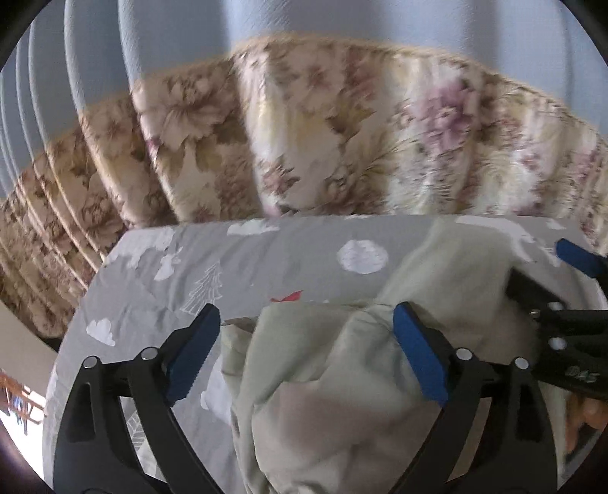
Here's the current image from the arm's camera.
Question: Work out how far the grey bed sheet near <266, 258> is from the camera's viewpoint. Measure in mm.
Answer: 284

Question: Find the distance between pixel <206, 219> and the camera. Measure in mm.
Answer: 395

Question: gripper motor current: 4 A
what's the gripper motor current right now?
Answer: the gripper motor current is 4 A.

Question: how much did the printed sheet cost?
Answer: can't tell from a photo

Question: Depth-wise, pixel <133, 187> or pixel <466, 195>: which comes first?
Answer: pixel <133, 187>

Question: Pixel <243, 103> closer than 600mm to the lens?
Answer: Yes

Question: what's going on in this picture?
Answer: a black gripper with blue pads is at a crumpled pale cloth on a grey printed sheet, with a blue and floral curtain behind.

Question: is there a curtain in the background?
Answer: yes, there's a curtain hanging at the back.

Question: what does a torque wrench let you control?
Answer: how tightly a bolt is turned

